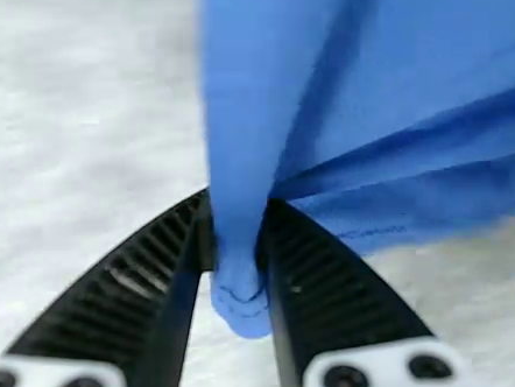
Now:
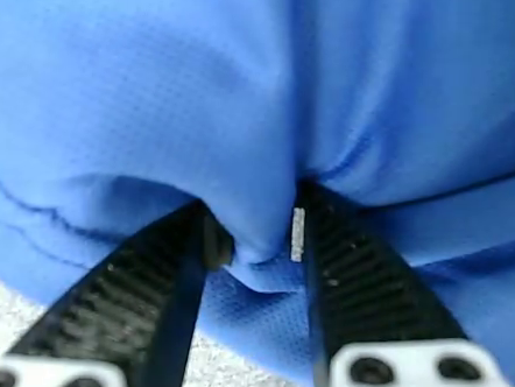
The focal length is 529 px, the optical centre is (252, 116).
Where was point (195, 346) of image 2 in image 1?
out of view
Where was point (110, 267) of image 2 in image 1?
on the gripper
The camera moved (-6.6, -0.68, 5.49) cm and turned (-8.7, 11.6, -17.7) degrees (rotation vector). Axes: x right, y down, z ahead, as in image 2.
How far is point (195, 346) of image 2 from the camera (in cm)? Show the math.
Same point in image 1: out of view, so can't triangulate
Depth by eye ≈ 15.3 cm
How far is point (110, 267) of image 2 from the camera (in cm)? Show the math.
Same point in image 1: it moves with the camera, so can't triangulate
Depth by eye ≈ 9.7 cm
